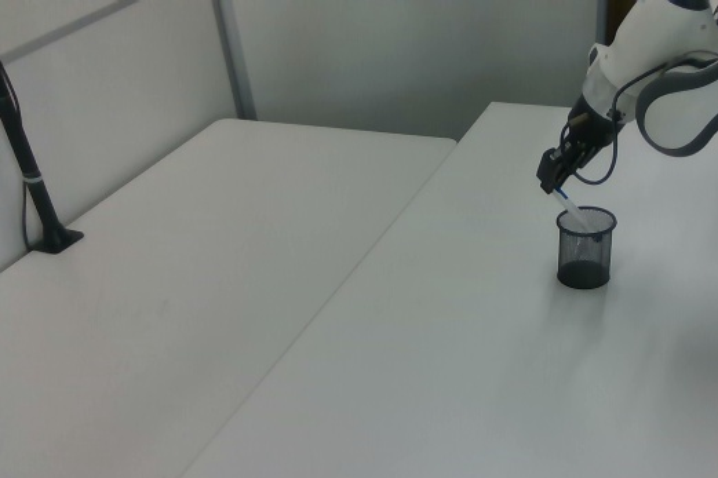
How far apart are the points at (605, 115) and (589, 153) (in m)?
0.11
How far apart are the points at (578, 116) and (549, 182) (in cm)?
12.9
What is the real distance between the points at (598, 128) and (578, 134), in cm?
3.2
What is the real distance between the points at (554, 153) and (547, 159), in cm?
1.3
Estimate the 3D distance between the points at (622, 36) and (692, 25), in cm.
8.9
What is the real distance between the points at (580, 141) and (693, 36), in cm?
21.1
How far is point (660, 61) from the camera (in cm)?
105.5
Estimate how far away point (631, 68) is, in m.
1.07
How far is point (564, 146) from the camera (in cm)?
119.8
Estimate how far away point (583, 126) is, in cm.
116.6
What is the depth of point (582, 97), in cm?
116.2
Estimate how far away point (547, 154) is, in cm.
119.8
